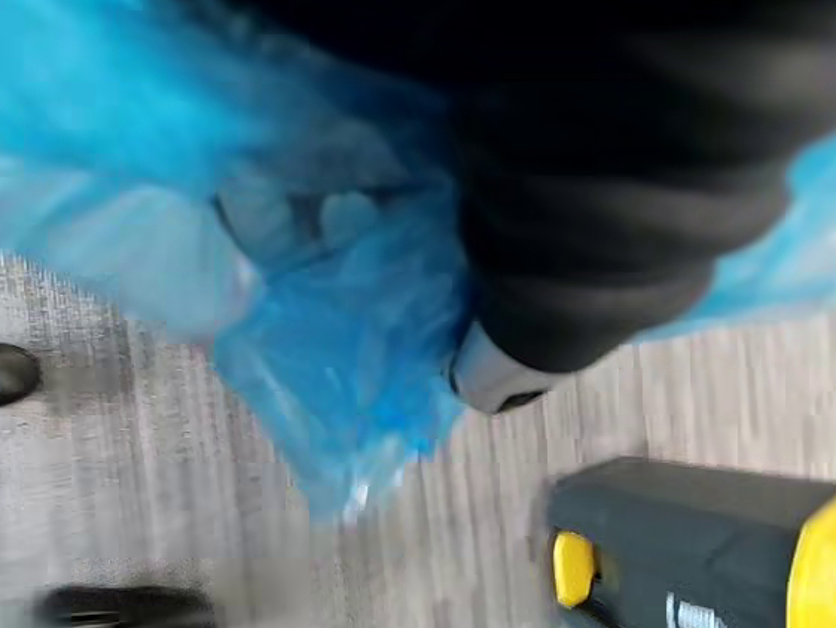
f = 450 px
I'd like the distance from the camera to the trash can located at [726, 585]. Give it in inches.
21.1 in
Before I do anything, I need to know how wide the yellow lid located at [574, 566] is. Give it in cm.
7.6 cm
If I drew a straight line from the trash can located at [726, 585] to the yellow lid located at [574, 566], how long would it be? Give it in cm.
28.6 cm
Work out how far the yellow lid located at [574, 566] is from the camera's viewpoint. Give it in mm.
788 mm
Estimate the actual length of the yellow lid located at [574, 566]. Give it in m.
0.131 m
